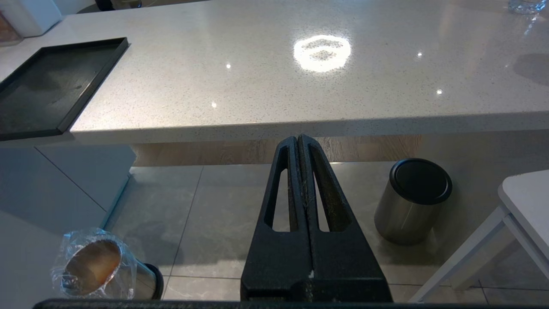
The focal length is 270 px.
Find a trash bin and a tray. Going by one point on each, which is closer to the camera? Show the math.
Trash bin: at (418, 188), depth ≈ 93.7 cm
Tray: at (48, 88), depth ≈ 59.3 cm
Compare the depths: 59.3 < 93.7
Closer: tray
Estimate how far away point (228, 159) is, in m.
1.495
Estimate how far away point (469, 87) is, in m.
0.452
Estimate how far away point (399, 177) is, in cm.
97.4
